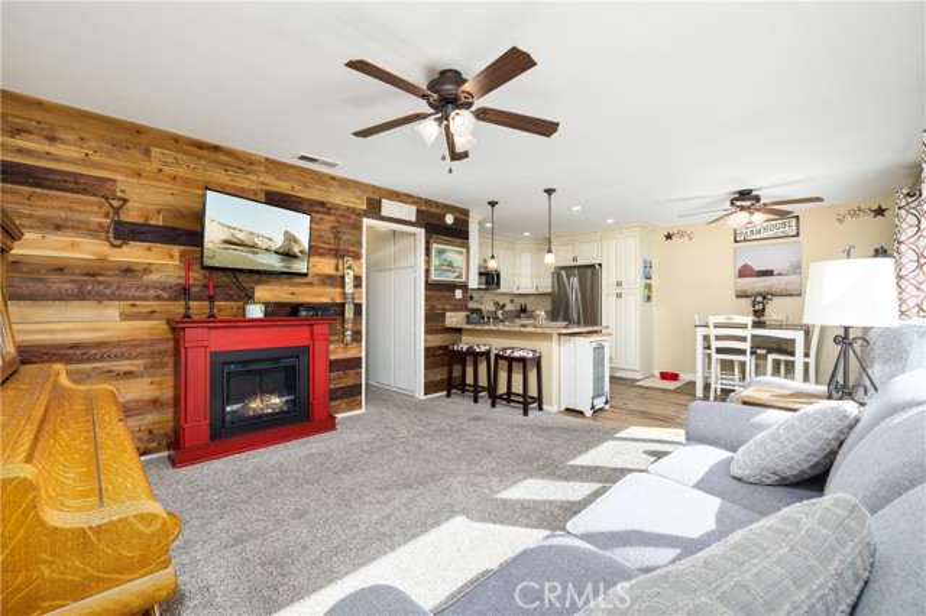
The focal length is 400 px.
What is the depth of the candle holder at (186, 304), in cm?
290.8
